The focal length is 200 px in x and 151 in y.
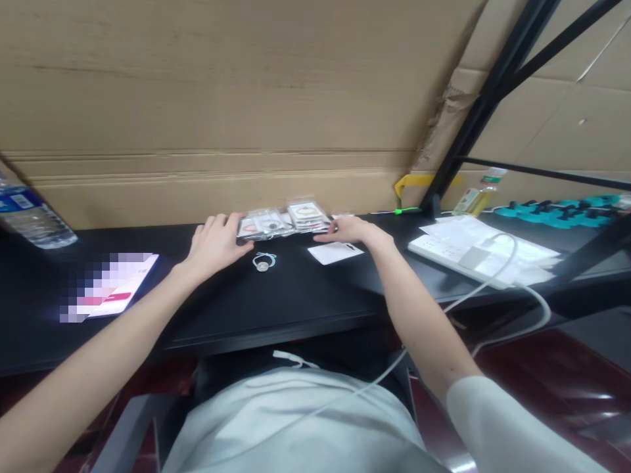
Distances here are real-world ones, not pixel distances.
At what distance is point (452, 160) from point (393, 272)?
19.91 inches

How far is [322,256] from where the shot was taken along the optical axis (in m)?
0.434

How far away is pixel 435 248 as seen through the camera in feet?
1.507

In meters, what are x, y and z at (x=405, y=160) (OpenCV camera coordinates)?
(0.251, -0.282, 0.577)

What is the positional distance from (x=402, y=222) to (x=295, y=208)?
331 millimetres

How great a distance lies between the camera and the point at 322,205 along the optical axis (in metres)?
0.585

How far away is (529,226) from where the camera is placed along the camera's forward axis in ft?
2.236

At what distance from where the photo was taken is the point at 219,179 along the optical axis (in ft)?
1.538

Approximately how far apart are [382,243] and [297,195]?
0.315 metres

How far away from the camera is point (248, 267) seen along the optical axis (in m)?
0.380

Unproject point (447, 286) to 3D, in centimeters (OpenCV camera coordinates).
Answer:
(24.5, 12.2, 39.9)

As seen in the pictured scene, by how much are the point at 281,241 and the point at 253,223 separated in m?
0.102

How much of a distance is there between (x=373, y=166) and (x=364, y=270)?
1.227 feet

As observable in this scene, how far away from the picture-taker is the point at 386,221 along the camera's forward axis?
25.31 inches

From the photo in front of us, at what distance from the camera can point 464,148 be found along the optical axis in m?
0.540

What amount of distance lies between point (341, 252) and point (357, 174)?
0.299m

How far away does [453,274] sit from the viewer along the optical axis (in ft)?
1.386

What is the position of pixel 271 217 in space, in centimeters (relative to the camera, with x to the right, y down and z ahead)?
(-12.1, -6.6, 53.8)
